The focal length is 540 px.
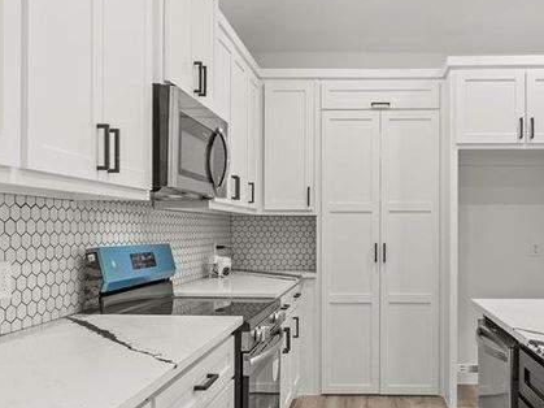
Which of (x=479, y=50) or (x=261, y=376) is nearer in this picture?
(x=261, y=376)

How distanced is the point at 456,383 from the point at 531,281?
118cm

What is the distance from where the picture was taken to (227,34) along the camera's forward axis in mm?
3219

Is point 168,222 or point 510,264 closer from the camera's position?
point 168,222

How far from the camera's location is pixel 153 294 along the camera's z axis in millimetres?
2668

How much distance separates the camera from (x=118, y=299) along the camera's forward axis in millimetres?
2376

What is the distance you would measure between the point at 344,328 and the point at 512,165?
6.29 ft

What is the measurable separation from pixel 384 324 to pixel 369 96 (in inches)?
68.1

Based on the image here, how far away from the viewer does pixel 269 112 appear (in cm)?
419

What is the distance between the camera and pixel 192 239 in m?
3.79

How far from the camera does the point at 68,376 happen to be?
1306 mm

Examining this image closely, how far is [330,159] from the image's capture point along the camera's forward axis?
13.4 feet

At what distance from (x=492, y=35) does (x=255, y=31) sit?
1.91 meters

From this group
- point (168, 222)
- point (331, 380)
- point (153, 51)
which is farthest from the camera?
point (331, 380)

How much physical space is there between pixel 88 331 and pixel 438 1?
3390 millimetres

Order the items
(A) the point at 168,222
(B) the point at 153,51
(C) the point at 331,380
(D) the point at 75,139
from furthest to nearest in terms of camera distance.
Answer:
(C) the point at 331,380 > (A) the point at 168,222 > (B) the point at 153,51 > (D) the point at 75,139

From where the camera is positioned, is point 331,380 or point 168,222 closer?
point 168,222

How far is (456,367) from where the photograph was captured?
364 cm

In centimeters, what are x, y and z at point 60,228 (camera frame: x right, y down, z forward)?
(-78, 10, 220)

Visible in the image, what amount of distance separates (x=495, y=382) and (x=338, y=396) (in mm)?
2120

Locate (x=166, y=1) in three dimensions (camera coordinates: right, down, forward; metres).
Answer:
(-0.38, -0.78, 2.21)

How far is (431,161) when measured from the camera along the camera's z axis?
392 cm

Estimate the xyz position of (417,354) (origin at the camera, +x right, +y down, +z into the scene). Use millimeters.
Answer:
(1109, 1139, 3883)
